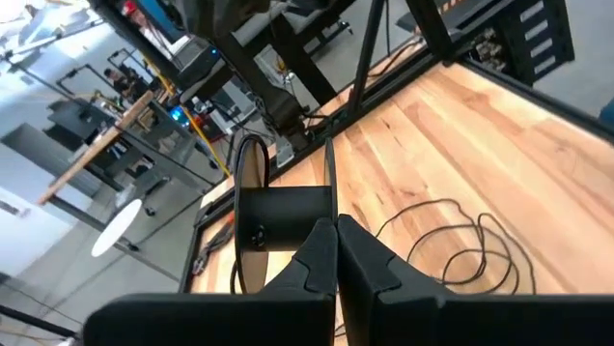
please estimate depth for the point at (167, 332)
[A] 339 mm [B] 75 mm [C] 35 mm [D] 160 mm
C
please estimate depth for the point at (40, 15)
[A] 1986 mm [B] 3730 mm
B
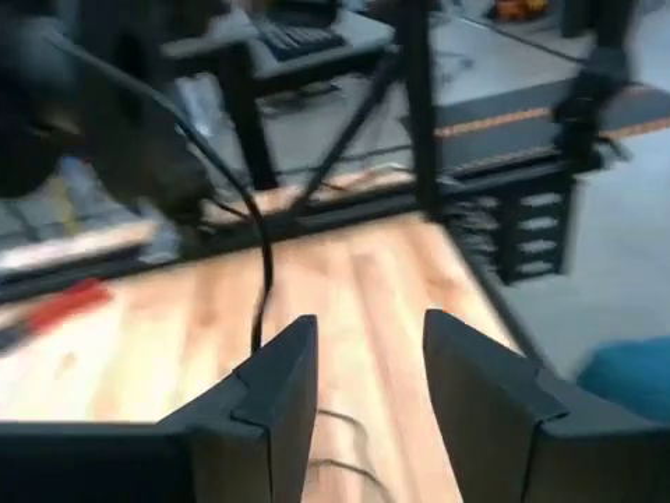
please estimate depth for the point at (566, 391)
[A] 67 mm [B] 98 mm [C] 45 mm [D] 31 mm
A
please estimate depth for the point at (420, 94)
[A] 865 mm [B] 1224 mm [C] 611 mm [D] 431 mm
C
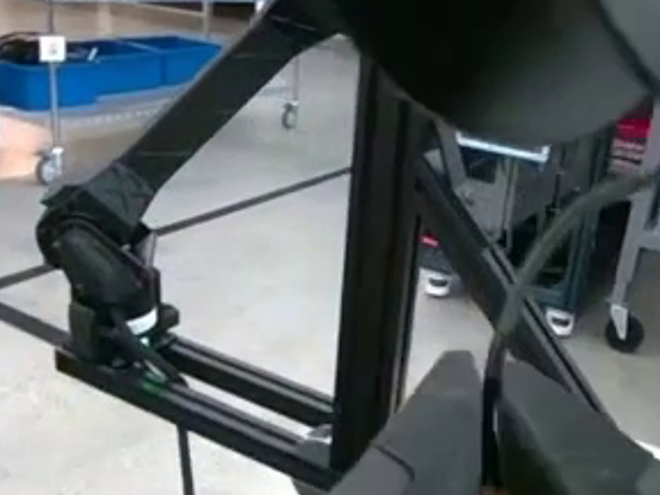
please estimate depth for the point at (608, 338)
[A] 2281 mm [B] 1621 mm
A
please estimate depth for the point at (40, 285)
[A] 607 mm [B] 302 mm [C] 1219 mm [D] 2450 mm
D
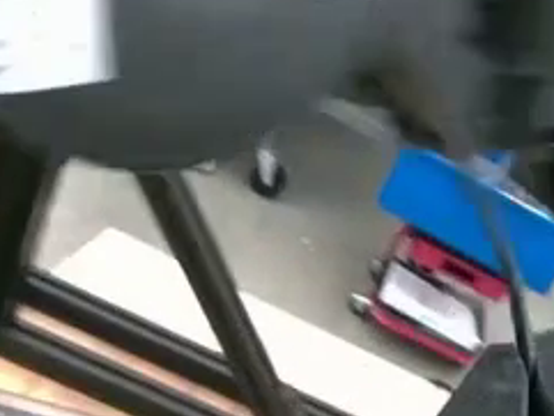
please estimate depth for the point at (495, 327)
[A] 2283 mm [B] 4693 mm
A
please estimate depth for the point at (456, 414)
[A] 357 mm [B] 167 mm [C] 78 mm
C
